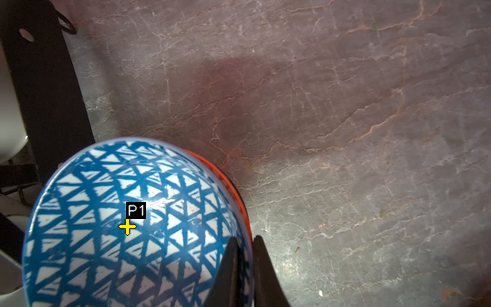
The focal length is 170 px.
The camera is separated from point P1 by 0.12 m.
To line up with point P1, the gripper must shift left.
